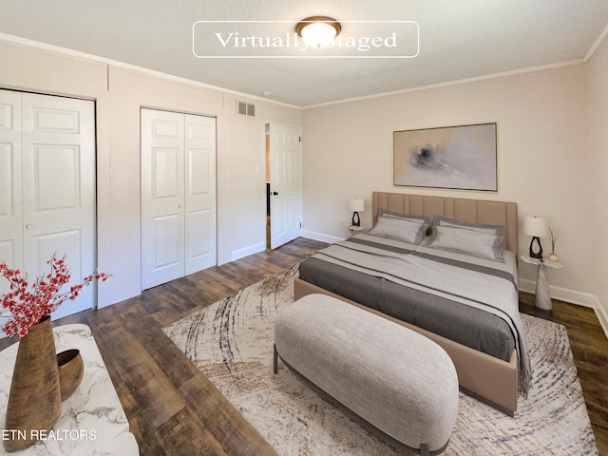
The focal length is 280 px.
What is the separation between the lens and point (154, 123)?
329 centimetres

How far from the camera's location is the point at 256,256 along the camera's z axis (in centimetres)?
460

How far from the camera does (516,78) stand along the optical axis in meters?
3.16

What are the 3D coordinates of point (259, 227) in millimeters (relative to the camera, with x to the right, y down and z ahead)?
(-771, -8, 4840)

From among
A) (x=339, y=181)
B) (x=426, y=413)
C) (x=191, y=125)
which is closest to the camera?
(x=426, y=413)

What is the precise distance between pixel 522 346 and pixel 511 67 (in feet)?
9.82

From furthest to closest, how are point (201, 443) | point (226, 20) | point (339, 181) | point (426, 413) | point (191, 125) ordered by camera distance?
point (339, 181) → point (191, 125) → point (226, 20) → point (201, 443) → point (426, 413)

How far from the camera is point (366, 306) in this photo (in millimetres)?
2357

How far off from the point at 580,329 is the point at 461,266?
1183 mm

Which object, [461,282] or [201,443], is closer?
[201,443]

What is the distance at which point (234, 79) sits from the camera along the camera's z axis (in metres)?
3.47

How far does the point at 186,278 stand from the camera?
3.71 m

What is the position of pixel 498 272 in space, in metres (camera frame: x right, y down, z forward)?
(1.74, 0.40, 2.48)

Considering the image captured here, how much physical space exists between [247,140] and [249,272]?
2054 millimetres

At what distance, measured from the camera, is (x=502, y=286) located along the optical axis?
218 cm

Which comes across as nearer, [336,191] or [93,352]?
[93,352]

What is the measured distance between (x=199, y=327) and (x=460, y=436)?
2129 millimetres

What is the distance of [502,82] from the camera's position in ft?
10.6

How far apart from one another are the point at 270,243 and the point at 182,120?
245cm

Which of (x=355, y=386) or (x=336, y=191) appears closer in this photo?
(x=355, y=386)

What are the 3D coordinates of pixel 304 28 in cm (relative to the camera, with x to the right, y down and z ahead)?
(0, -158, 219)

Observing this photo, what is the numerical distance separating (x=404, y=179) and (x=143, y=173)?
3.47 meters

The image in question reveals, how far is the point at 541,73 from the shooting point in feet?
9.87
